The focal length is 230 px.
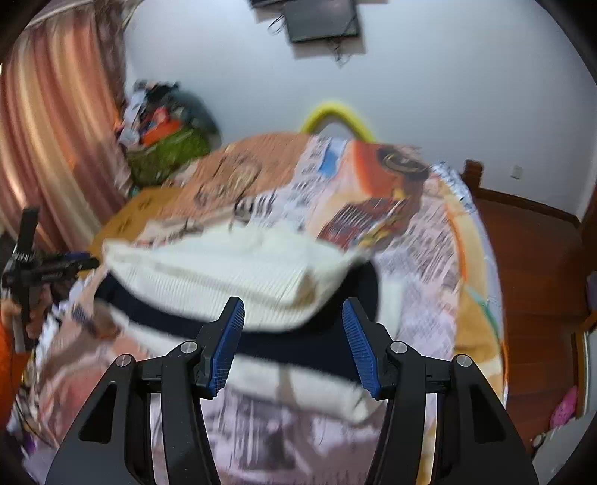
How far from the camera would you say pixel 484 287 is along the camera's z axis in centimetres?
26.7

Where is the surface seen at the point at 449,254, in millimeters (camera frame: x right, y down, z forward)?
(203, 8, 248)

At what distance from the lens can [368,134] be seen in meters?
1.20

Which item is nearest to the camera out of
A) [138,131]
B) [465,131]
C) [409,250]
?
[409,250]

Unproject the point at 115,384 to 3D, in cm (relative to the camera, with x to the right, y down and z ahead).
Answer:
(-6.0, 4.6, 5.0)

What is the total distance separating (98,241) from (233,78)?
1.27 m

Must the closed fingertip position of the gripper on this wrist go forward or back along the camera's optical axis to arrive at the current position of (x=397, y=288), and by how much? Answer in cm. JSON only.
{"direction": "forward", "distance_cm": 10.3}

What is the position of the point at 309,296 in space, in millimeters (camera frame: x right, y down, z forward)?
(13, 36, 167)

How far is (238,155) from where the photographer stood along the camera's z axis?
671 millimetres

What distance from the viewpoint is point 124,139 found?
4.352 feet

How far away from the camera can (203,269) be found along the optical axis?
0.24 meters

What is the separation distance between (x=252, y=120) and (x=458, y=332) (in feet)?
5.27

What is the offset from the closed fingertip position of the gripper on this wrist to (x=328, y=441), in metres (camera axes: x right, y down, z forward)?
(0.032, 0.136, 0.022)

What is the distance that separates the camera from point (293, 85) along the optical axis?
1.13 m

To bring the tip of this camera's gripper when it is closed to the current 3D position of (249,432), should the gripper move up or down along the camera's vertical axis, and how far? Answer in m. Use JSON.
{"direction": "down", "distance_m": 0.139}

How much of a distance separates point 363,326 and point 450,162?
1.48 m

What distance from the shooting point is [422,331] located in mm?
191

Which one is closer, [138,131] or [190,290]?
[190,290]

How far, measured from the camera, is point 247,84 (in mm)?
1202

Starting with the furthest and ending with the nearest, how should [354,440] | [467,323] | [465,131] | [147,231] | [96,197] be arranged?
1. [96,197]
2. [465,131]
3. [147,231]
4. [467,323]
5. [354,440]

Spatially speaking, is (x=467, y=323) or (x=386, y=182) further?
(x=386, y=182)

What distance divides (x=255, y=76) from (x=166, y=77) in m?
0.84

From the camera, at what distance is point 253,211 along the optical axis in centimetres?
43.8

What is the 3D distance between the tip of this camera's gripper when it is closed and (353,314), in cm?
4.0

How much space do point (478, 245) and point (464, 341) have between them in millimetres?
225

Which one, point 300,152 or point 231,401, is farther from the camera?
point 300,152

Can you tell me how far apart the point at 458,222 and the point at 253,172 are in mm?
515
